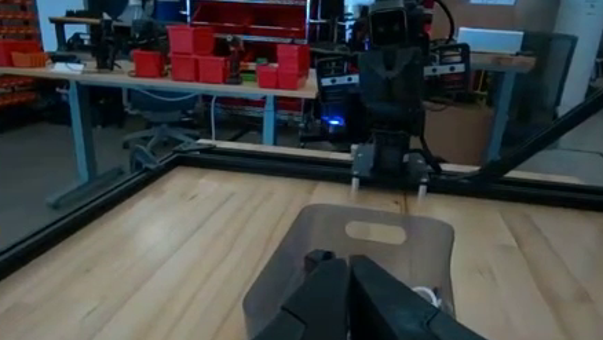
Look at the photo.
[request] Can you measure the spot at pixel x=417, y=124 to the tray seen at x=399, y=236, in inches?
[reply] 8.5 inches
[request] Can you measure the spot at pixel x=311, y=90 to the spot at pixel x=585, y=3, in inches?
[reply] 149.2 inches
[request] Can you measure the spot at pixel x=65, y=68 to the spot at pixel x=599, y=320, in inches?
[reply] 111.2 inches
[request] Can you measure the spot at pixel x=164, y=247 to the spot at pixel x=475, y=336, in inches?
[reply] 19.2 inches
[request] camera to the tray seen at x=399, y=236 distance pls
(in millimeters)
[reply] 563 millimeters
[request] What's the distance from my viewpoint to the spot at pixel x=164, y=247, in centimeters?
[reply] 51.3 centimeters
